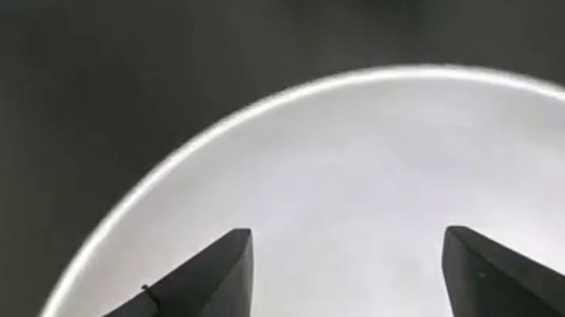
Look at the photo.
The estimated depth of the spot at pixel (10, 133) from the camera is 263 mm.
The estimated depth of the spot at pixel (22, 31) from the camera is 276 mm.
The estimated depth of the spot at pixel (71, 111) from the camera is 260 mm.
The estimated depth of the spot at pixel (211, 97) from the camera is 251 mm.
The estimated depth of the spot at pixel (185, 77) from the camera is 256 mm.
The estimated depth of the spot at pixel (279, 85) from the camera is 246 mm.
